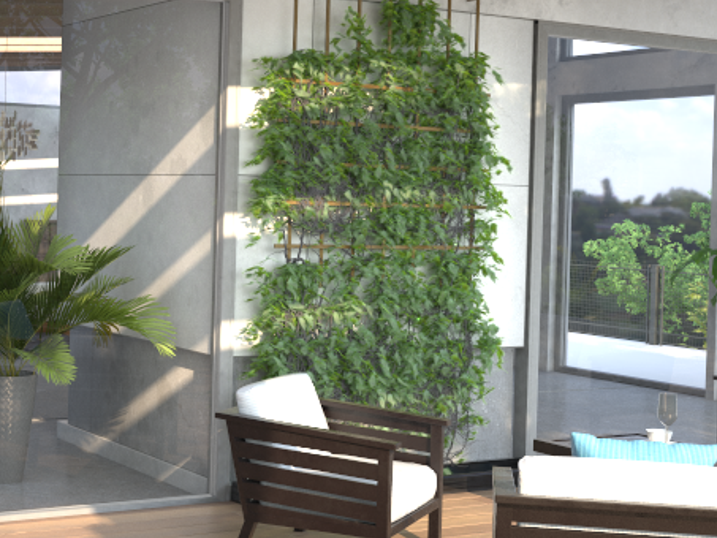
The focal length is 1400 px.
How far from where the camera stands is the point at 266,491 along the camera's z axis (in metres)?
5.93

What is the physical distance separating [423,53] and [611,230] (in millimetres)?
1857

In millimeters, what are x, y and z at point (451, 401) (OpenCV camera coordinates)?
(526, 754, 8199)

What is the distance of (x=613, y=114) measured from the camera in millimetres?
8738

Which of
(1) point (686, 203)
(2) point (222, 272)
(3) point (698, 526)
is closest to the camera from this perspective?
(3) point (698, 526)

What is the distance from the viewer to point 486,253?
317 inches

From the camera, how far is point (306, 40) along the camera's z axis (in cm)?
741

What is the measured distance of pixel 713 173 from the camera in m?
9.26

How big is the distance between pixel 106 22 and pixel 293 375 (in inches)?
77.1

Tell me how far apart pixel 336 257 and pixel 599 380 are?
2105 millimetres

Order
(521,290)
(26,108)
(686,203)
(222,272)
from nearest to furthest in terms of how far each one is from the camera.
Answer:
(26,108), (222,272), (521,290), (686,203)

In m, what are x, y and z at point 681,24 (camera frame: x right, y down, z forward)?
(1.99, -1.52, 8.95)

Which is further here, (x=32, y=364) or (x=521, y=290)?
(x=521, y=290)

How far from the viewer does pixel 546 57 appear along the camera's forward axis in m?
8.35

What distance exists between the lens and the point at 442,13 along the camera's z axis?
7.92m

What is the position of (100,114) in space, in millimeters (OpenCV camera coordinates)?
(-1259, -755, 6764)

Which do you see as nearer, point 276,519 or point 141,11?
point 276,519

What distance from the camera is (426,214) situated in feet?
25.2

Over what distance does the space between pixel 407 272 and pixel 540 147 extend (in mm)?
1268

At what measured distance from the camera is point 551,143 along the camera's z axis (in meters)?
8.46

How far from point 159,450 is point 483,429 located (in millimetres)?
2150

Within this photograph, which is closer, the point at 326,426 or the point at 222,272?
the point at 326,426

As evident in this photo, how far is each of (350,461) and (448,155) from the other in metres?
2.46
